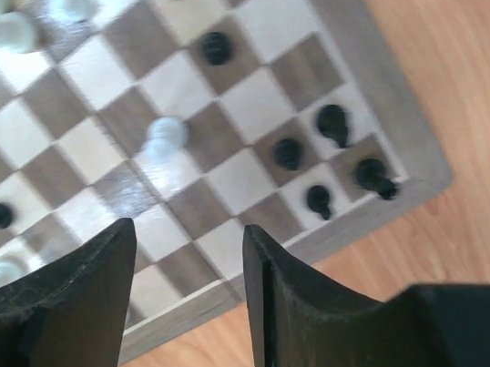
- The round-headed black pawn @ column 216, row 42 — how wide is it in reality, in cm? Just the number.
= 1.5
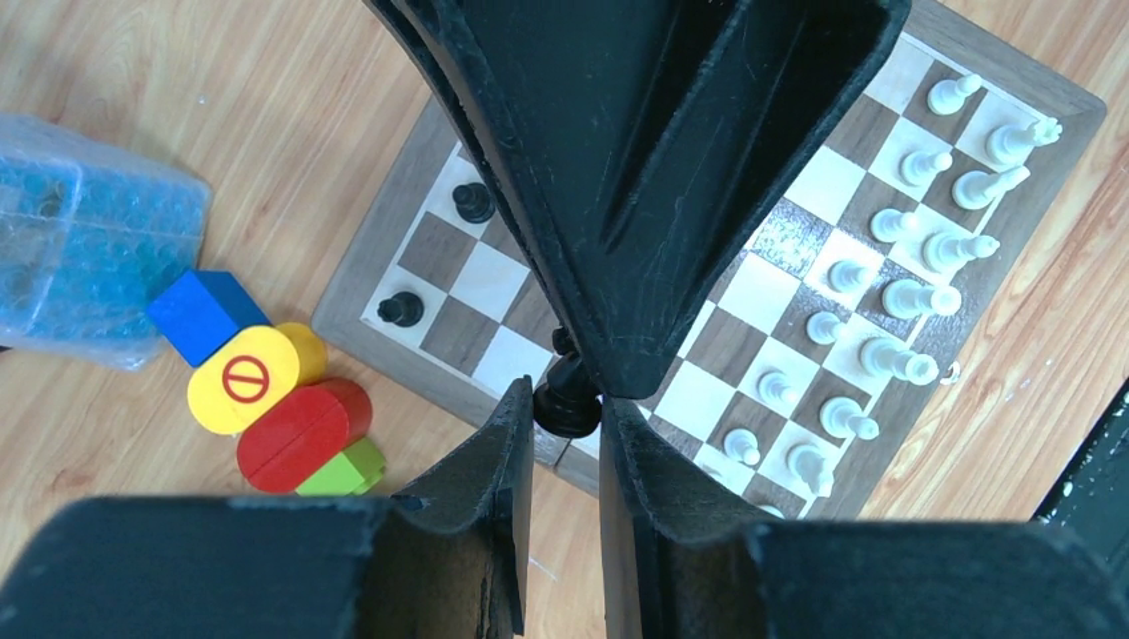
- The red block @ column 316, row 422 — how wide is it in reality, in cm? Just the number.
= 3.8
